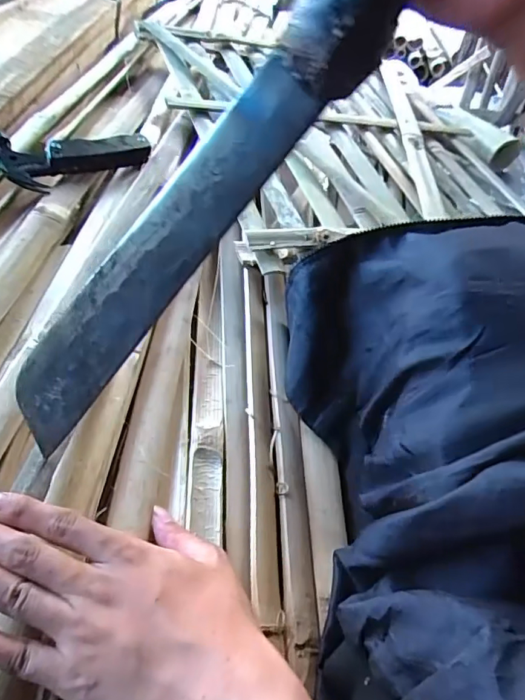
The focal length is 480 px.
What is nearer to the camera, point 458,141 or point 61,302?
point 61,302

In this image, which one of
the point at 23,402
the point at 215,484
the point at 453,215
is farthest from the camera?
the point at 453,215

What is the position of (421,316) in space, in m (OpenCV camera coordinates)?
(0.121, -0.026, 0.372)

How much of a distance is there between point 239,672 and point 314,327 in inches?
10.88

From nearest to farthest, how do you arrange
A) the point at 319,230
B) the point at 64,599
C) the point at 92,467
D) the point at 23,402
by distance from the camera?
the point at 64,599
the point at 23,402
the point at 92,467
the point at 319,230

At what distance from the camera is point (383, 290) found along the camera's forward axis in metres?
0.42

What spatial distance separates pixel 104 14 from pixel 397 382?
75.0 centimetres

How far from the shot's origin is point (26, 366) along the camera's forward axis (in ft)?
0.91

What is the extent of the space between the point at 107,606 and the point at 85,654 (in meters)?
0.02

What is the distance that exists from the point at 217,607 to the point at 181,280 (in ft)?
0.56

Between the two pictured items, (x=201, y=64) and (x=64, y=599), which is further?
(x=201, y=64)

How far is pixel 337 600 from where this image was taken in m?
0.33

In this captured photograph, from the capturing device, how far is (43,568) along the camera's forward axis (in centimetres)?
24.7

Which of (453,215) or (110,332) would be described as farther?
(453,215)

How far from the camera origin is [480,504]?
0.28 m

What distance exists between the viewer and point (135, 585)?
0.820 ft

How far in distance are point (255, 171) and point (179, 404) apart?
0.23 meters

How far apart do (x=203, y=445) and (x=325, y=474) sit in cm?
10.7

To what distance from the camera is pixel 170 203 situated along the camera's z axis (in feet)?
0.73

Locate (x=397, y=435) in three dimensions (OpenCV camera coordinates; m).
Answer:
(0.099, 0.063, 0.356)

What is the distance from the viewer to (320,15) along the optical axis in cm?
16.8

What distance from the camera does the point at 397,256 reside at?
418 millimetres

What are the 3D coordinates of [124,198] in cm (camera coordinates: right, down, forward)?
(-13.8, -15.2, 48.4)
